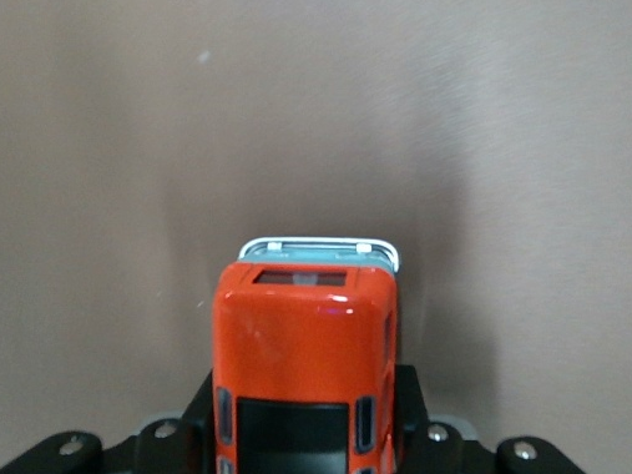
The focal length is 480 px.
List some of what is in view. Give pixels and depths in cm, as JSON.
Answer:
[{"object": "bus", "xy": [304, 383], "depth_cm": 11.8}]

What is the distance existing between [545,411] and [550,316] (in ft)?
0.111

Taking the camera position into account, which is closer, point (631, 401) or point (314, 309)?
point (314, 309)

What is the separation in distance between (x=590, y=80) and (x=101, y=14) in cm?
16.5

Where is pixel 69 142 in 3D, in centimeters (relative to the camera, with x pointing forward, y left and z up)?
(17.6, 8.8, 3.4)

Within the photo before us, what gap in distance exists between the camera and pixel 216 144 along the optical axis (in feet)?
0.550

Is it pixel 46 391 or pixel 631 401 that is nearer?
pixel 631 401

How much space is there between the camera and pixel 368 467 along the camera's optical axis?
0.120m

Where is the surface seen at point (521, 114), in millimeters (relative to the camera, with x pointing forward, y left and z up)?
(151, -67, 40)

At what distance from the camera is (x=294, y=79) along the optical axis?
0.160 metres

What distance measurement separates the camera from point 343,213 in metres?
0.164

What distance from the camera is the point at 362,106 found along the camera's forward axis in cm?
15.8

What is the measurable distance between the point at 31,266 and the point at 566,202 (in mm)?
191

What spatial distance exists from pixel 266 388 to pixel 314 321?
0.81 inches

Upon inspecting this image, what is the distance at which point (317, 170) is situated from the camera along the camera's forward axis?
16.4cm

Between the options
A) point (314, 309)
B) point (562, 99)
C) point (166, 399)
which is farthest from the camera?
point (166, 399)

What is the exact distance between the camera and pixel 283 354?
0.385 feet

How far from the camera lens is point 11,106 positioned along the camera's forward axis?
177 millimetres
